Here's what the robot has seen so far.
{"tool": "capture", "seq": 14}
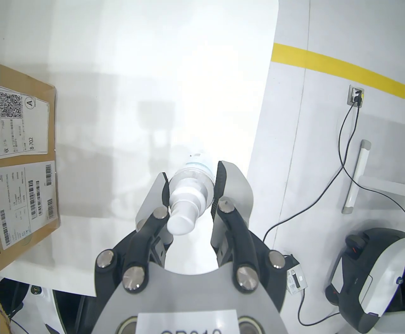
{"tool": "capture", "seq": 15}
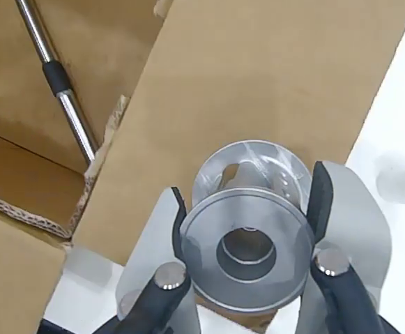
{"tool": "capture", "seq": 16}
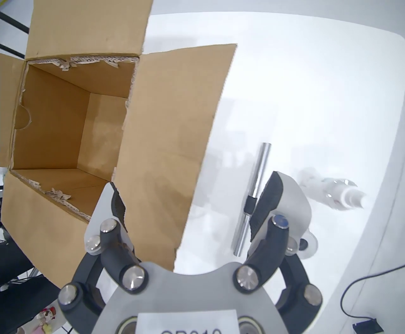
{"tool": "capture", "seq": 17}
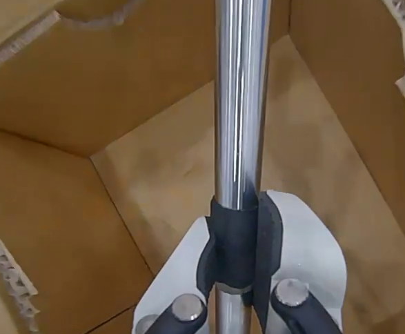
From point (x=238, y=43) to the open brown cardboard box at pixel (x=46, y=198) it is 20.2 cm.
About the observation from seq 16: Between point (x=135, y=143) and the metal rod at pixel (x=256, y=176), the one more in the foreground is point (x=135, y=143).
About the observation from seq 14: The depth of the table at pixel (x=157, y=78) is 22.6 cm.
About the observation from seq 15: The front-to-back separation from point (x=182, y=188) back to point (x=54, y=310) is 19.0 cm.
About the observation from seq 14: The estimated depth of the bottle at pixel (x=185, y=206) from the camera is 8.6 cm.
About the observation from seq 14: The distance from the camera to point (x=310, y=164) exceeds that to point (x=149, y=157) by 60.1 cm.
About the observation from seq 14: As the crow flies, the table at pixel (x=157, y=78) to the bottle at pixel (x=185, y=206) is 21.6 cm.
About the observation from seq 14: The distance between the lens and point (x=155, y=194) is 10.2 cm.
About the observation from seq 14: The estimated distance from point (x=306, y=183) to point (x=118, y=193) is 97.3 cm.
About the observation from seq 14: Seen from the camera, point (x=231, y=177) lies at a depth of 10.2 cm.
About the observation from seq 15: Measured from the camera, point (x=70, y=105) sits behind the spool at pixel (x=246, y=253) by 24.8 cm.
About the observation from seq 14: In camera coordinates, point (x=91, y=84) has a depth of 22.2 cm.
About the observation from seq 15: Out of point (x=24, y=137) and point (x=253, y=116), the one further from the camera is point (x=24, y=137).
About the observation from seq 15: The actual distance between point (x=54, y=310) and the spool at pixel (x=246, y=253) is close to 33.9 cm.
